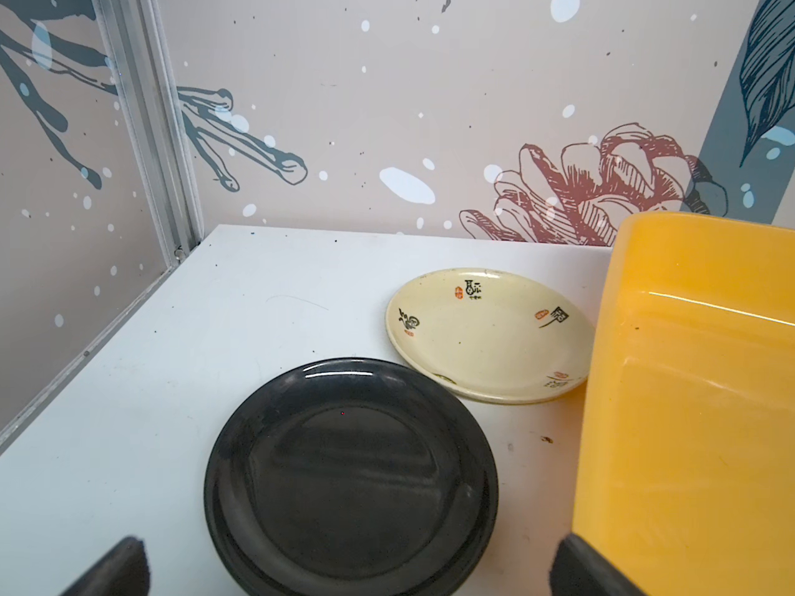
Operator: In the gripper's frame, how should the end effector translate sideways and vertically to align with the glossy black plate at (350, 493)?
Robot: Right 0.4 cm; down 9.2 cm.
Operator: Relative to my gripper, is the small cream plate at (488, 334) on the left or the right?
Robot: Right.
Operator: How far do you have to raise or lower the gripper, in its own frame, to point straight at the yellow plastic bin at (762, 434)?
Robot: Down 7.8 cm.
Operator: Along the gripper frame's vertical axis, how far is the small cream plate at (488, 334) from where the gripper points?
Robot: Down 7.2 cm.
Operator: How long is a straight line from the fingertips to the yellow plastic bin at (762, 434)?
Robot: Approximately 28.0 cm.
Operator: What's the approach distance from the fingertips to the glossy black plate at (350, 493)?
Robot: Approximately 9.9 cm.
